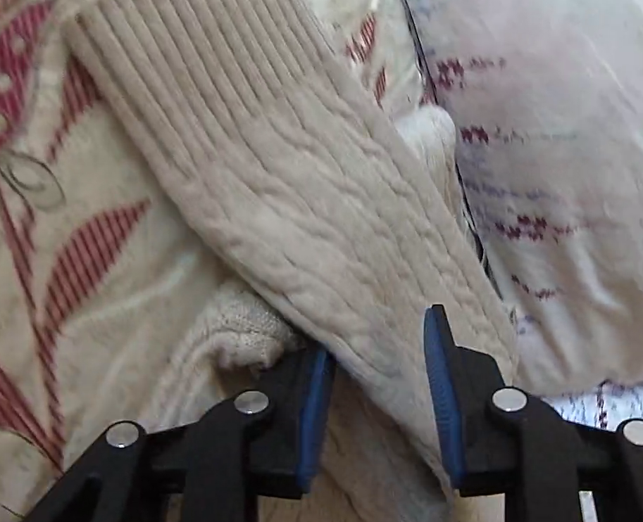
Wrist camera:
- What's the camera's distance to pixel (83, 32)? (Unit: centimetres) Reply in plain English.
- The distance from the camera to pixel (83, 32) is 7.7 cm.
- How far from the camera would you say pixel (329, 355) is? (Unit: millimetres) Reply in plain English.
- Measured from the camera, pixel (329, 355) is 109 mm away.
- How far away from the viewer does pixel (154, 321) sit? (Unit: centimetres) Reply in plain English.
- The distance from the camera to pixel (154, 321) is 9.9 cm.
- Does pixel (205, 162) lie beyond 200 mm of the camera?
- nope
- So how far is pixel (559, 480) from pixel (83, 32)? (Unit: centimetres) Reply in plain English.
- Pixel (83, 32) lies at a distance from pixel (559, 480) of about 12.7 cm.
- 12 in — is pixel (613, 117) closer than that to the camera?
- yep
